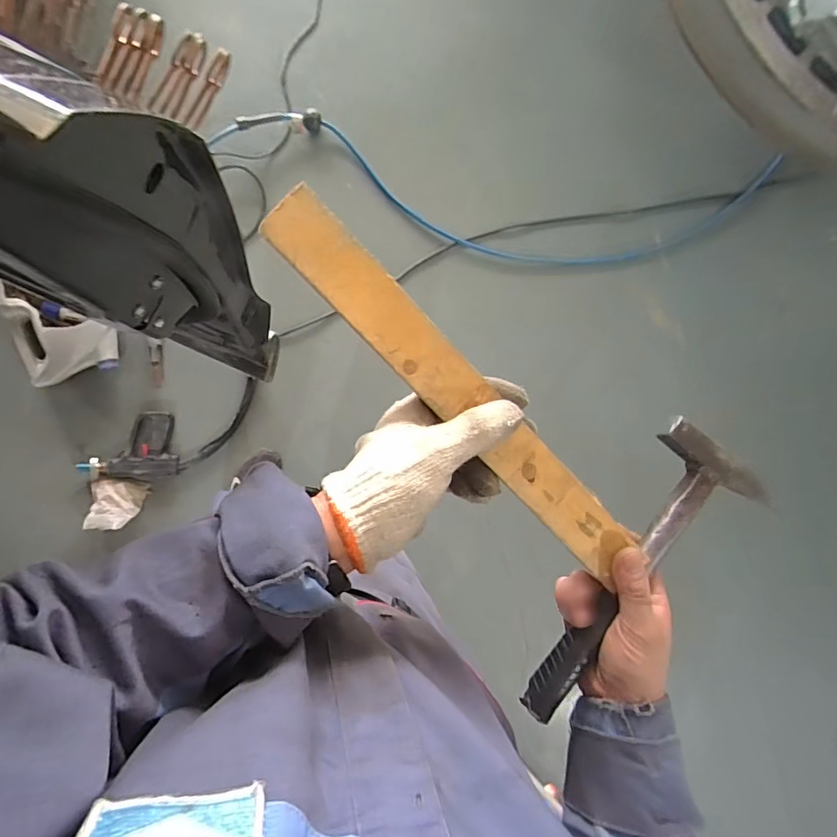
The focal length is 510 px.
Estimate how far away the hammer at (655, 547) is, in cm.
41.3
